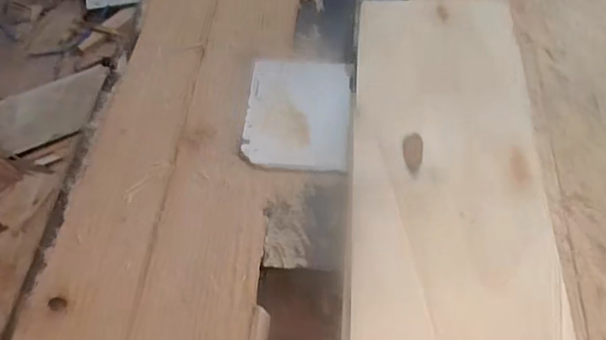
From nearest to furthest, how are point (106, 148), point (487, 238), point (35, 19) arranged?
point (487, 238) → point (106, 148) → point (35, 19)

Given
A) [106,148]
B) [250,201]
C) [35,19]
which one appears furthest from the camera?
[35,19]

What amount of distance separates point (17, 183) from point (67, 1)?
0.807 meters

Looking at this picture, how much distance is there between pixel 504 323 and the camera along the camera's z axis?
1.599 ft

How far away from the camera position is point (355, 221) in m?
0.559

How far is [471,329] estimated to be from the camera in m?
0.487

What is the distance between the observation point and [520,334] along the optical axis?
481 millimetres

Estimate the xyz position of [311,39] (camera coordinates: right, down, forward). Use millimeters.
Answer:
(11, -179, 740)

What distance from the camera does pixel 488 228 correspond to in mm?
540

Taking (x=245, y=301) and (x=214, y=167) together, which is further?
(x=214, y=167)

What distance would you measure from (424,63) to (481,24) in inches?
3.86

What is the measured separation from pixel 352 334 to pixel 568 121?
15.15 inches

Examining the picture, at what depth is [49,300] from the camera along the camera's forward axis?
1.820 ft

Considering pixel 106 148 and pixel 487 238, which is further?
pixel 106 148

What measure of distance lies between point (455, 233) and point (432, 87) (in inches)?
7.47

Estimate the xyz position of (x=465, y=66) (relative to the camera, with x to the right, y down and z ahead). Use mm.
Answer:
(196, -125, 654)

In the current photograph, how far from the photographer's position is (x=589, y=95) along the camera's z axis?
675 mm

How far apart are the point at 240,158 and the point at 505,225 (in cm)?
29.8

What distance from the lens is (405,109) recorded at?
63.0 centimetres

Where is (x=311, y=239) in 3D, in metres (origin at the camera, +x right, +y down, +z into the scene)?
(0.009, 0.074, 0.576)

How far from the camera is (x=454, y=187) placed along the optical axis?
1.880 ft

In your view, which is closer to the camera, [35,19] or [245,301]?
[245,301]

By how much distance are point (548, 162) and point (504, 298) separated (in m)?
0.205
